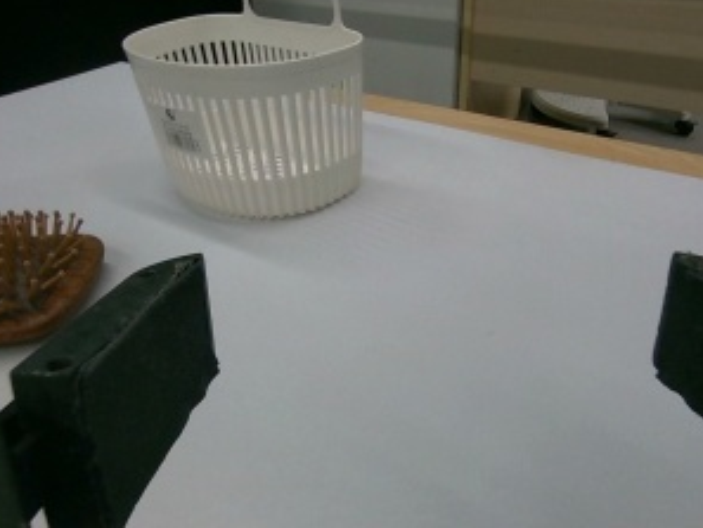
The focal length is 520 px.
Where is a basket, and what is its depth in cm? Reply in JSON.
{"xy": [249, 114], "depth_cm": 28.7}
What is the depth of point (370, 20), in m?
1.54
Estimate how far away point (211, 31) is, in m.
0.39
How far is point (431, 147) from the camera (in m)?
0.42
